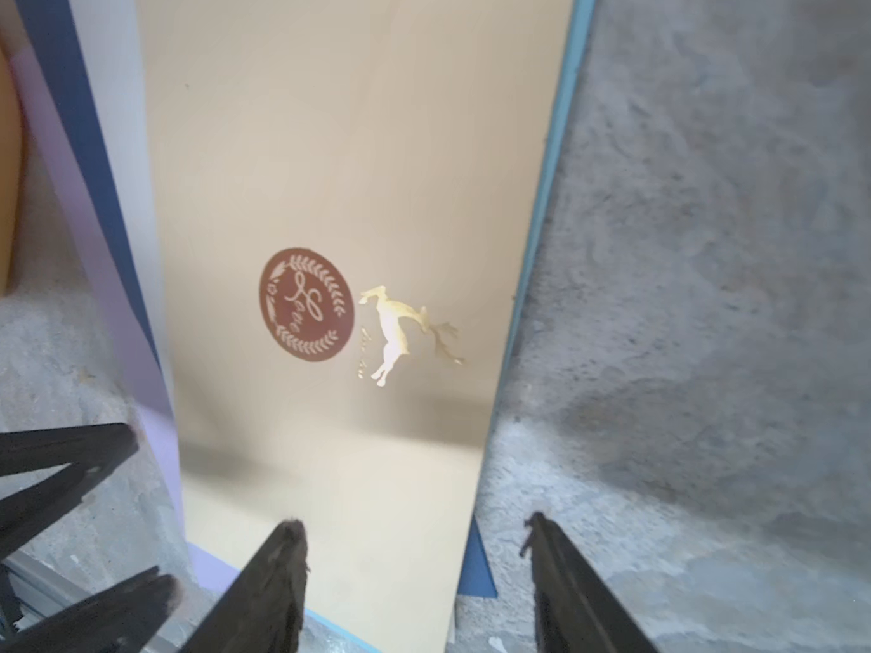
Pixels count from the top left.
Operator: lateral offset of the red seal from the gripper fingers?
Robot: Left 1.3 in.
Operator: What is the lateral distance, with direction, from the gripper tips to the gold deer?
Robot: Left 0.3 in.
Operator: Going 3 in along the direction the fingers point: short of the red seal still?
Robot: No.
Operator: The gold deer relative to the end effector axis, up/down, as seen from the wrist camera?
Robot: Up 1.2 in.
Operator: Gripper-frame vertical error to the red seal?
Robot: Up 1.0 in.
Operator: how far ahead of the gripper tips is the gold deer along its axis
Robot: 1.7 in.
